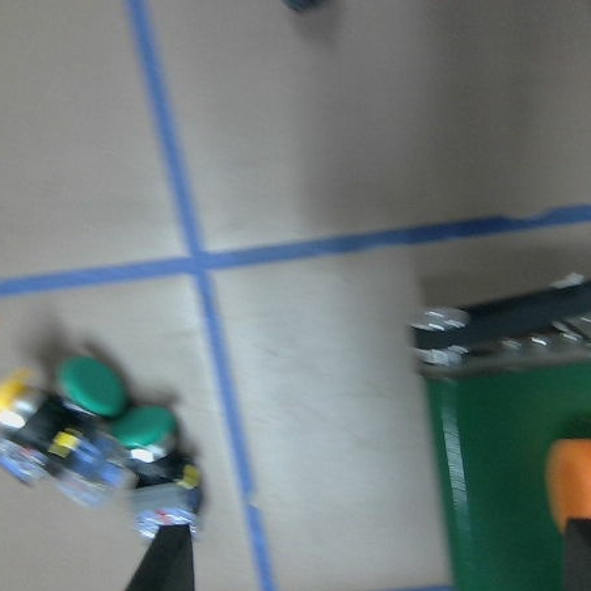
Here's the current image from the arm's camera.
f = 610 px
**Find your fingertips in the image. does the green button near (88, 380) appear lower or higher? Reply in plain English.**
In the image, the green button near (88, 380) appears higher than the fingertips.

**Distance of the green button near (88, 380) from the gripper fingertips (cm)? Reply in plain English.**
The green button near (88, 380) lies roughly 24.6 cm from the fingertips.

